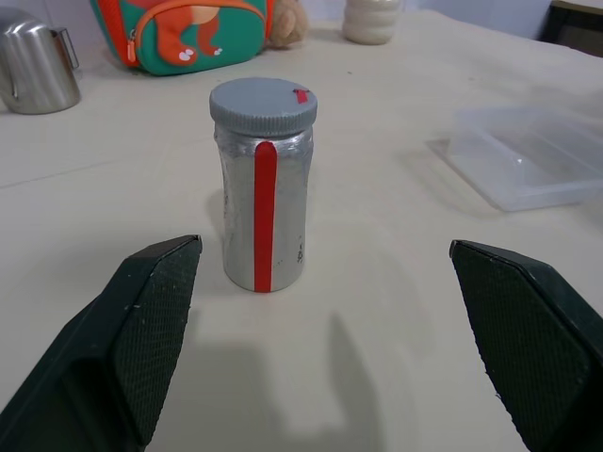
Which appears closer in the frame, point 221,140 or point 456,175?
point 221,140

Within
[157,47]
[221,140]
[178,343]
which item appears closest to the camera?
[178,343]

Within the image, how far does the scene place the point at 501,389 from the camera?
79 mm

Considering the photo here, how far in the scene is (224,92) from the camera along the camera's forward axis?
16.8 cm

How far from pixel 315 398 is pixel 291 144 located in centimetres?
11.8

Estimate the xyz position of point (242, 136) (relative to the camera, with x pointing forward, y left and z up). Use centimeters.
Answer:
(16.1, 2.6, 3.8)

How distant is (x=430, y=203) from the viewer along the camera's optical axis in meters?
0.302

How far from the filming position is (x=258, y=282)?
0.211m

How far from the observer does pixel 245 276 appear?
210mm

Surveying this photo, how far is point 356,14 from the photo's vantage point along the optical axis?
68.0cm

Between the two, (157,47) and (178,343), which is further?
(157,47)

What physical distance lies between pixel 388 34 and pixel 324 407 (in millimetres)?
685

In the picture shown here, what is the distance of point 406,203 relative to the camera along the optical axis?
0.988ft

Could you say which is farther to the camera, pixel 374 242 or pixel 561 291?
pixel 374 242

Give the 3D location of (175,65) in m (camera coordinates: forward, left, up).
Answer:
(0.491, 0.167, 0.210)

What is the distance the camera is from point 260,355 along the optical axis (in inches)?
7.47

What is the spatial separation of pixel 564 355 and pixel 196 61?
53.8 centimetres

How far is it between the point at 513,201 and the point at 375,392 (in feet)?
0.683

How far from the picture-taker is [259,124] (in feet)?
0.510

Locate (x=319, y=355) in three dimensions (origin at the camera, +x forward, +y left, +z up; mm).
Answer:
(192, -9, -68)

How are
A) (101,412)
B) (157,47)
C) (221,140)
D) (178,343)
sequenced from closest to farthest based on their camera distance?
(101,412) → (178,343) → (221,140) → (157,47)

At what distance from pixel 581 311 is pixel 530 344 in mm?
11

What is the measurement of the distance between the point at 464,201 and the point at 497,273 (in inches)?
9.70
